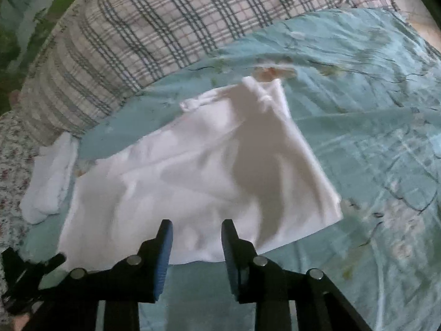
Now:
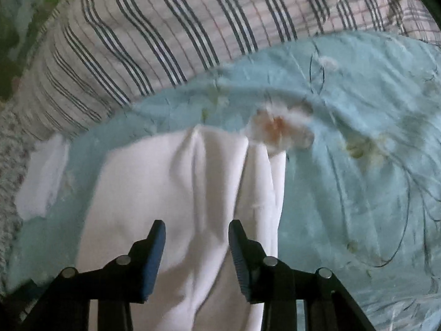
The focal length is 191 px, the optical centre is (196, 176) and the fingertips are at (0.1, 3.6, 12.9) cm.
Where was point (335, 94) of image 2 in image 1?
[304, 50]
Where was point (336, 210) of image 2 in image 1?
[324, 98]
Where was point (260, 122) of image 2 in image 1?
[258, 73]
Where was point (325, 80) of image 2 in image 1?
[296, 45]
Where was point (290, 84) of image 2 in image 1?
[273, 51]
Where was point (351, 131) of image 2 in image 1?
[320, 64]
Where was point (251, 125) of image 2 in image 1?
[252, 76]
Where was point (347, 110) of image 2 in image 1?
[315, 55]
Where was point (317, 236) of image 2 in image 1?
[319, 113]
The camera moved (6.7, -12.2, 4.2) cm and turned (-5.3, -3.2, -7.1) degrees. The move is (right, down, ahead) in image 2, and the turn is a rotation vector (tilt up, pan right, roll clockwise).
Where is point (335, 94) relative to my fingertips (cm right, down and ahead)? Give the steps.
Same point in image 1: (304, 50)
Lens distortion: too large to triangulate
Estimated depth: about 17.4 cm
Right of the camera: about 17.3 cm
Down from the camera: about -10.3 cm
From the fingertips = (right, down, depth) - fingertips = (17.3, -10.3, 17.4) - (0.1, 3.6, 12.9) = (17.2, -13.9, 4.5) cm
Would closing now pinch that exact spot? no
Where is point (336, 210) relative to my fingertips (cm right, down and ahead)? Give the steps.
Same point in image 1: (324, 98)
Lens distortion: too large to triangulate
Estimated depth: about 12.6 cm
Right of the camera: about 11.7 cm
Down from the camera: about 2.8 cm
From the fingertips = (right, down, depth) - fingertips = (11.7, 2.8, 12.6) - (0.1, 3.6, 12.9) = (11.6, -0.8, -0.3) cm
Would closing now pinch that exact spot? no
